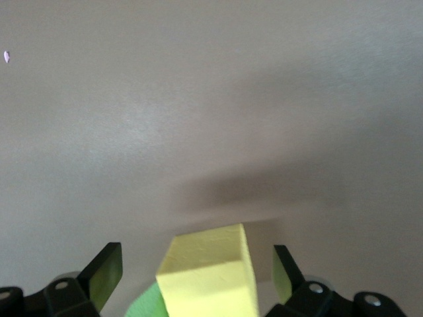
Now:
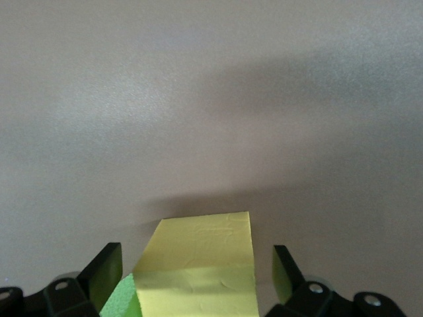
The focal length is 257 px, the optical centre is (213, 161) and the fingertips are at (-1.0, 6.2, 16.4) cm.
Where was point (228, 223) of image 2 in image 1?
[225, 234]
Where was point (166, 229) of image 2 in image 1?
[179, 243]
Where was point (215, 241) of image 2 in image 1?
[215, 248]
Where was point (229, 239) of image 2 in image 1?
[226, 245]
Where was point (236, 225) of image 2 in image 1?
[232, 234]
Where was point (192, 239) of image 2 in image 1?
[198, 248]
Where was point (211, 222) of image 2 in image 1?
[213, 235]
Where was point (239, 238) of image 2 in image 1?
[234, 244]
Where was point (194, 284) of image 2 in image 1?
[202, 281]
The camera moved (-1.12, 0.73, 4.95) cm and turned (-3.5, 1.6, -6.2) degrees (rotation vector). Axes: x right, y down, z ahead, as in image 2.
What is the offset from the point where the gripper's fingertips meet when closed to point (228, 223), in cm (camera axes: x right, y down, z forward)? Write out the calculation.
Match in image 1: (225, 234)
Lens distortion: small
Corrected for the turn = (225, 234) rotated by (3.5, -1.6, 6.2) degrees = (211, 218)
Shift in x = 211 − 228 = -17 px
Pixels from centre = 211 − 213 = -2 px
Depth = (focal length × move right − pixels from centre × move ahead) ÷ shift = (257 × (-1.12) − (-2) × 4.95) ÷ (-17) = (-287.84 − (-9.9)) ÷ (-17) = -277.94 ÷ (-17) = 16.3 cm
Right of the camera = (x − centre x) × depth ÷ focal length = (228 − 213) × 16.3 ÷ 257 = 1.0 cm
Down from the camera = (y − centre y) × depth ÷ focal length = (223 − 161) × 16.3 ÷ 257 = 3.9 cm
From the fingertips = (right, down, depth) − fingertips = (1.0, 3.9, 16.3) − (-1.0, 6.2, 16.4) = (2.0, -2.3, -0.1) cm
Is that point where the fingertips would close? no
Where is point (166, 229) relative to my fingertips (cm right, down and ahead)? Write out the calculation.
Match in image 1: (179, 243)
Lens distortion: small
Corrected for the turn = (179, 243) rotated by (3.5, -1.6, 6.2) degrees = (165, 222)
Shift in y = 222 − 229 = -7 px, too small to triangulate
Depth by eye ≈ 17.3 cm
Right of the camera = (x − centre x) × depth ÷ focal length = (166 − 213) × 17.3 ÷ 257 = -3.2 cm
Down from the camera = (y − centre y) × depth ÷ focal length = (229 − 161) × 17.3 ÷ 257 = 4.6 cm
From the fingertips = (right, down, depth) − fingertips = (-3.2, 4.6, 17.3) − (-1.0, 6.2, 16.4) = (-2.2, -1.6, 0.9) cm
Is that point where the fingertips would close? maybe
